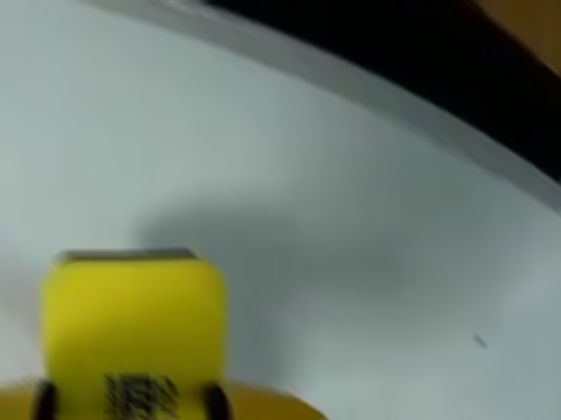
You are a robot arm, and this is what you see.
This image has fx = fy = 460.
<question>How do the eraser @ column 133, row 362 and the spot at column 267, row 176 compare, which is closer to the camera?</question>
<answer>the eraser @ column 133, row 362</answer>
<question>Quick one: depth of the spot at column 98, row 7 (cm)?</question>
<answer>~16.7 centimetres</answer>
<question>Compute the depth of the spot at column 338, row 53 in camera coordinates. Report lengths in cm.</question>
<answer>~20.0 centimetres</answer>
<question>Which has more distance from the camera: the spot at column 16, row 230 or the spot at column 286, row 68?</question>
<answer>the spot at column 286, row 68</answer>
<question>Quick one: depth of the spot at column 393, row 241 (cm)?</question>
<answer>~21.3 centimetres</answer>
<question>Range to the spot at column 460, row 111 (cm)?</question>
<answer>~22.1 centimetres</answer>
